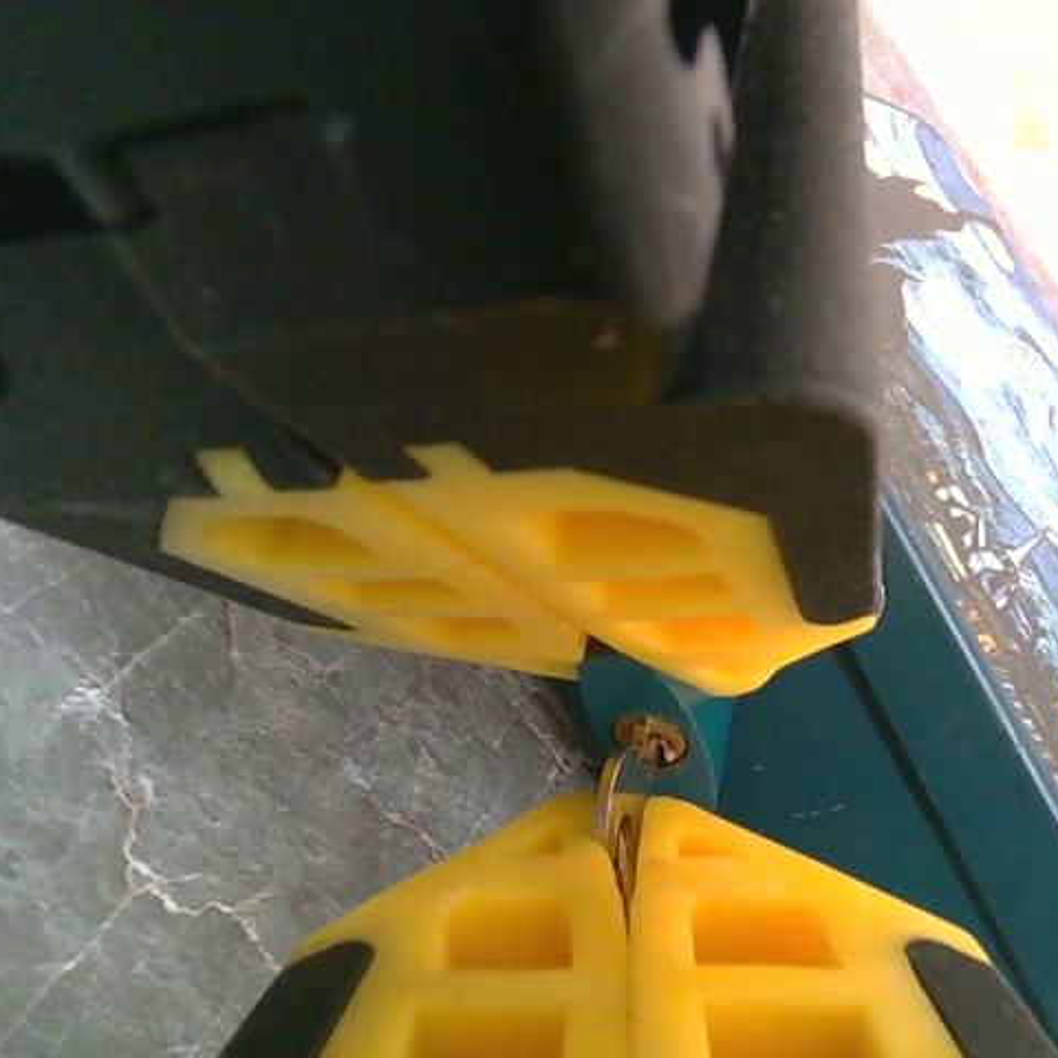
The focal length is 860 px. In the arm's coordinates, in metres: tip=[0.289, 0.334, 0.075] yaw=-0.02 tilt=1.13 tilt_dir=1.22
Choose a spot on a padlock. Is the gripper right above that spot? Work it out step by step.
Padlock: pixel (649, 719)
Where the gripper would land: (421, 916)
Gap right in the picture ≈ -0.005 m (measured in the arm's xy plane; from this camera angle, the point appears right of the landing spot)
Gap up in the picture ≈ 0.011 m
Picture right, in the arm's axes = (cos(yaw), sin(yaw)) = (cos(-0.02), sin(-0.02)) = (1.000, -0.020)
Picture up, in the arm's axes = (-sin(yaw), cos(yaw)) = (0.020, 1.000)
Move = gap right · picture right + gap up · picture up = -0.005 · (1.000, -0.020) + 0.011 · (0.020, 1.000) = (-0.005, 0.011) m
Goal = tip + move = (0.289, 0.334) + (-0.005, 0.011) = (0.284, 0.345) m
Length of the move = √((-0.005)² + 0.011²) = 0.012 m
Lined up (within 0.02 m)? 0.012 < 0.02, so yes
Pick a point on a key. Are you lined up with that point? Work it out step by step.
Key: pixel (622, 799)
Where the gripper would land: (421, 916)
Gap right in the picture ≈ -0.005 m (measured in the arm's xy plane; from this camera angle, the point appears right of the landing spot)
Gap up in the picture ≈ 0.004 m
Picture right, in the arm's axes = (cos(yaw), sin(yaw)) = (cos(-0.02), sin(-0.02)) = (1.000, -0.020)
Picture up, in the arm's axes = (-sin(yaw), cos(yaw)) = (0.020, 1.000)
Move = gap right · picture right + gap up · picture up = -0.005 · (1.000, -0.020) + 0.004 · (0.020, 1.000) = (-0.005, 0.004) m
Goal = tip + move = (0.289, 0.334) + (-0.005, 0.004) = (0.284, 0.338) m
Length of the move = √((-0.005)² + 0.004²) = 0.006 m
Lined up (within 0.02 m)? 0.006 < 0.02, so yes
